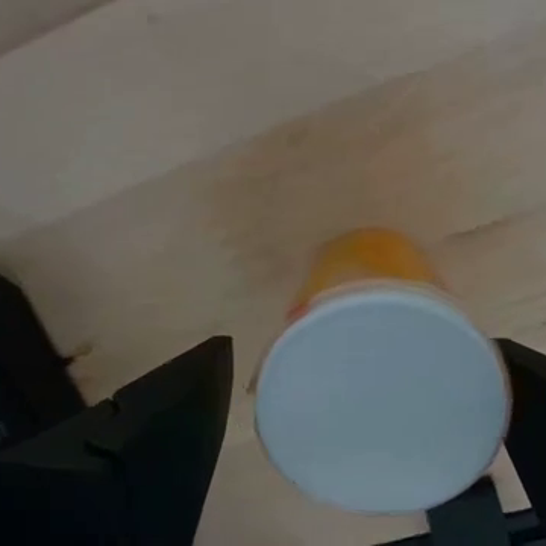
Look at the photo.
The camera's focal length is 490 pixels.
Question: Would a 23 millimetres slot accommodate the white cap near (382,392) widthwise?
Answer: No.

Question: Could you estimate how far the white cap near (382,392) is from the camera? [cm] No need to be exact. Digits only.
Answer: 8

